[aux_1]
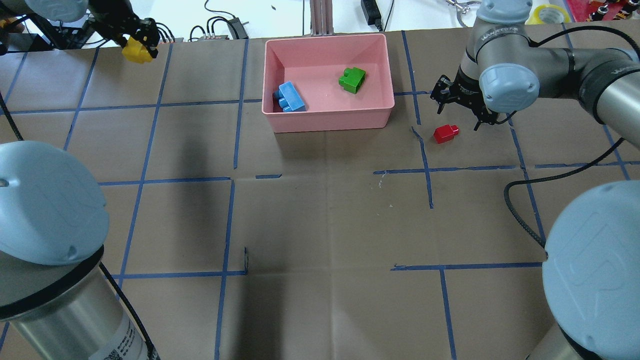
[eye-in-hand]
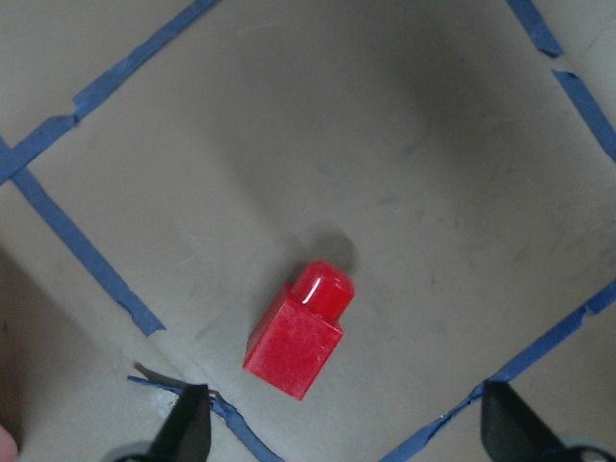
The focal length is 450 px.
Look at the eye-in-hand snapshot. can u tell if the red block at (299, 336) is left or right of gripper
left

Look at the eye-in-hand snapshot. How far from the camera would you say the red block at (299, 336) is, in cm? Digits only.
19.6

